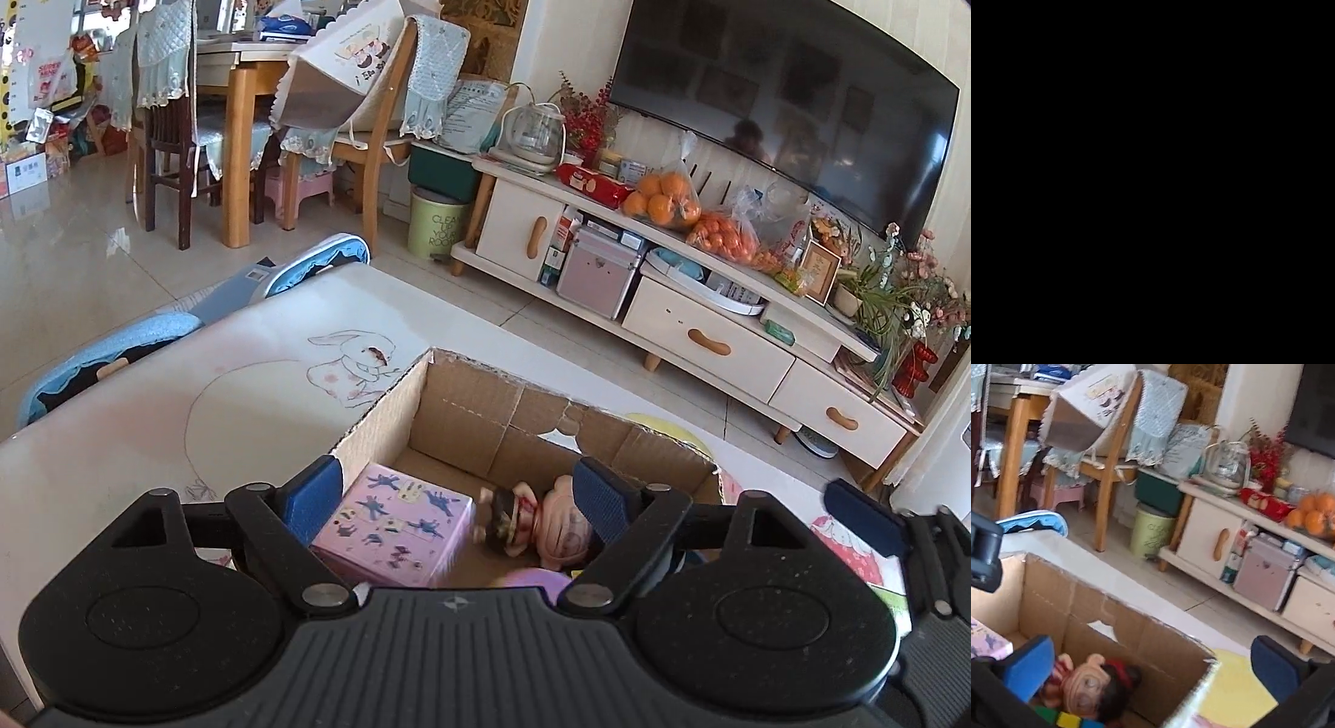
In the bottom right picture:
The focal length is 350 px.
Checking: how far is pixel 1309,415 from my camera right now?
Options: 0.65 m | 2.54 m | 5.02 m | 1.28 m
1.28 m
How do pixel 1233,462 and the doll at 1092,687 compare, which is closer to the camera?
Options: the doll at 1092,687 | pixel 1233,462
the doll at 1092,687
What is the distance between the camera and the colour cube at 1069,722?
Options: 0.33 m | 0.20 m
0.20 m
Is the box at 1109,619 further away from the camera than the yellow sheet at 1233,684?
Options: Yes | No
No
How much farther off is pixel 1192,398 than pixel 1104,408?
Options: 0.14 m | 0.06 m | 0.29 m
0.29 m
